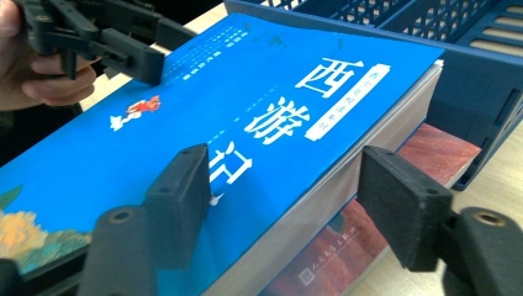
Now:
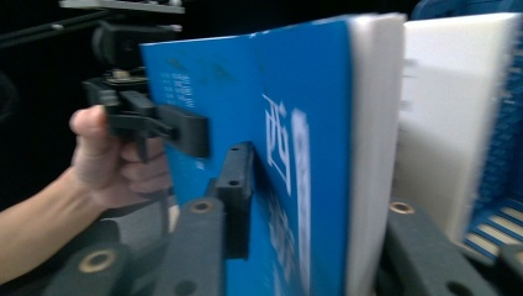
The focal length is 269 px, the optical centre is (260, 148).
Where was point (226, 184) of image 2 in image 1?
moved
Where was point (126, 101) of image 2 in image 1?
moved
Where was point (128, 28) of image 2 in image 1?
out of view
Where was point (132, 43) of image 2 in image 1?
out of view
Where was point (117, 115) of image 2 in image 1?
moved
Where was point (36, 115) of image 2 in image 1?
out of view
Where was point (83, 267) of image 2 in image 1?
on the gripper
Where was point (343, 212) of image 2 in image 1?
on the gripper
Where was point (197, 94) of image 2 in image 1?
moved
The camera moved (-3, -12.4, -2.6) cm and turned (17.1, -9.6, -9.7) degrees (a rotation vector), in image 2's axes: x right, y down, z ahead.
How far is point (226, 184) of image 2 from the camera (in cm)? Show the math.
Same point in image 1: it moved, so can't triangulate
Estimated depth ~ 7.6 cm
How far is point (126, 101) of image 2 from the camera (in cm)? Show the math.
Same point in image 1: it moved, so can't triangulate
Estimated depth ~ 18.9 cm
